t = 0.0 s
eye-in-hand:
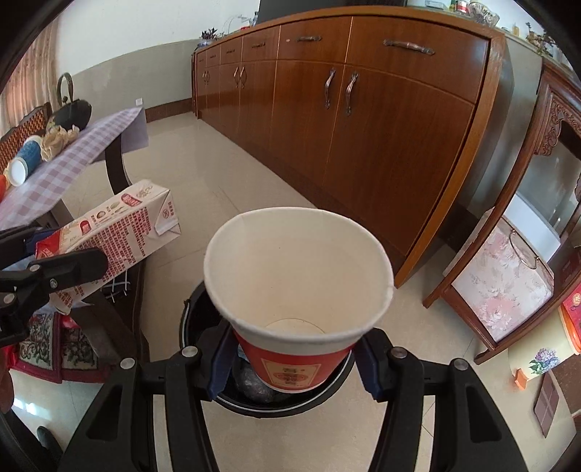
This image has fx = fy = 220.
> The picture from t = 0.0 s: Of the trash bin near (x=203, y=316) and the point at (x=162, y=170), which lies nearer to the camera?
the trash bin near (x=203, y=316)
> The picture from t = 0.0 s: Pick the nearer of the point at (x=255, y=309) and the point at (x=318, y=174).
the point at (x=255, y=309)
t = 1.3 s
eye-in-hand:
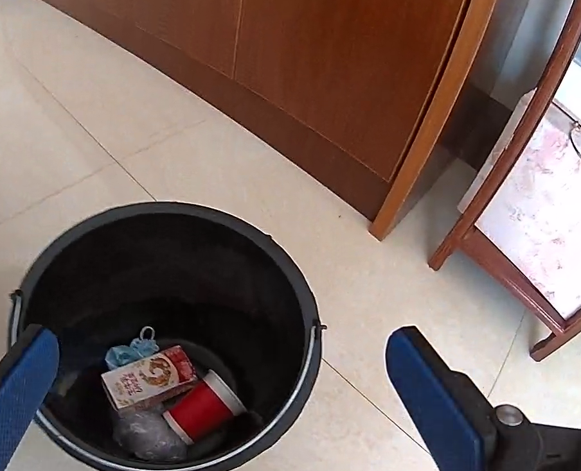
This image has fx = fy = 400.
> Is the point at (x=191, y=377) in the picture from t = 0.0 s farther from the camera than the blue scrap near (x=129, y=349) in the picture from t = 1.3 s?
no
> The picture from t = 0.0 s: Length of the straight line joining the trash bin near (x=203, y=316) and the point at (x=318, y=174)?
63.8 cm
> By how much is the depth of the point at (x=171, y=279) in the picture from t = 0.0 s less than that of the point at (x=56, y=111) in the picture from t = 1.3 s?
17.4 cm
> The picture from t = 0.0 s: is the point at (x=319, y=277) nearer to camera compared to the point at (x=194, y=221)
yes
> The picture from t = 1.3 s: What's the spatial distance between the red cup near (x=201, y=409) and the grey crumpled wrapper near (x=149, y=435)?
6.8 cm
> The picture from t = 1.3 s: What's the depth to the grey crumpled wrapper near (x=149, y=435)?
38.2 cm
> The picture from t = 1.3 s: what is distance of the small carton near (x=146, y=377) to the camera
43.0 cm
